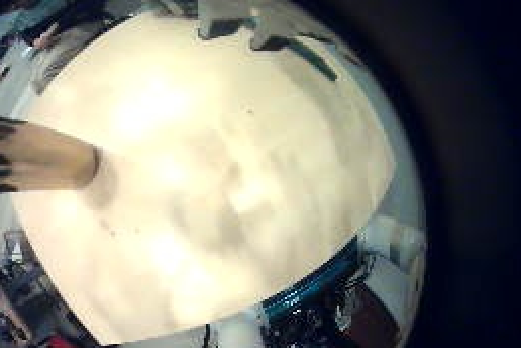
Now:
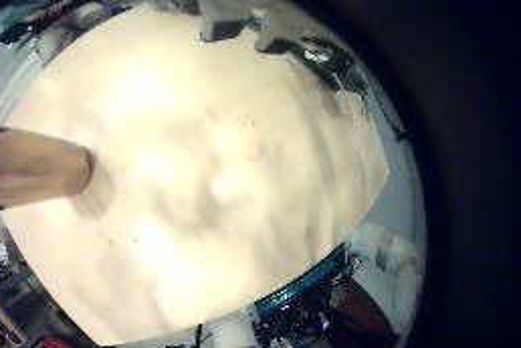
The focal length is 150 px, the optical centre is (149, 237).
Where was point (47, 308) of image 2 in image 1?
[57, 309]
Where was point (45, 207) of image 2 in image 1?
[57, 203]
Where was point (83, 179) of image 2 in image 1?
[90, 172]
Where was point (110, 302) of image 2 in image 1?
[114, 298]
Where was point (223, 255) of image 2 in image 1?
[228, 251]
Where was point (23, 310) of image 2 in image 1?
[32, 309]
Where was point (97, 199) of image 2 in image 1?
[104, 193]
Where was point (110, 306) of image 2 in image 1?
[114, 303]
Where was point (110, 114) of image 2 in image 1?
[118, 115]
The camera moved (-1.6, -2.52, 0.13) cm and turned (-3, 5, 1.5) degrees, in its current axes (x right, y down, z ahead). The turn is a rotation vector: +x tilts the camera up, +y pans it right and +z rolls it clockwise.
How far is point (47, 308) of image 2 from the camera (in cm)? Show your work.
Same point in image 1: (57, 309)
Lens distortion: too large to triangulate
Estimated depth ≈ 154.7 cm
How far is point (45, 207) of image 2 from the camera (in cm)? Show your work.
Same point in image 1: (57, 203)
Lens distortion: too large to triangulate
Estimated depth ≈ 30.3 cm
